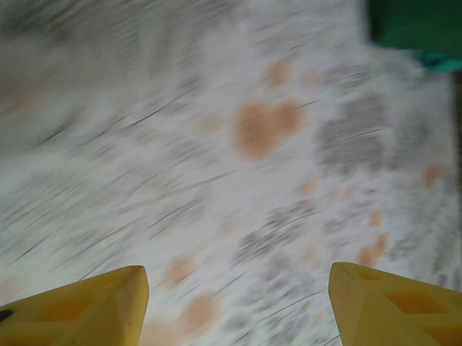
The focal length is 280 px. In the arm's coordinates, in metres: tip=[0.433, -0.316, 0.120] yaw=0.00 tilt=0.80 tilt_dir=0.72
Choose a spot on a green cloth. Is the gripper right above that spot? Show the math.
Green cloth: pixel (424, 25)
Where the gripper would land: (140, 236)
Offset right in the image ≈ 0.304 m
Offset up in the image ≈ 0.208 m
Image right, in the arm's axes = (cos(yaw), sin(yaw)) = (cos(0.00), sin(0.00)) = (1.000, 0.000)
Image up, in the arm's axes = (-sin(yaw), cos(yaw)) = (0.000, 1.000)
Move = offset right × image right + offset up × image up = 0.304 × (1.000, 0.000) + 0.208 × (0.000, 1.000) = (0.304, 0.208) m
Goal = tip + move = (0.433, -0.316) + (0.304, 0.208) = (0.737, -0.108) m
Length of the move = √(0.304² + 0.208²) = 0.368 m
Lined up (within 0.02 m)? 0.368 ≥ 0.02, so no
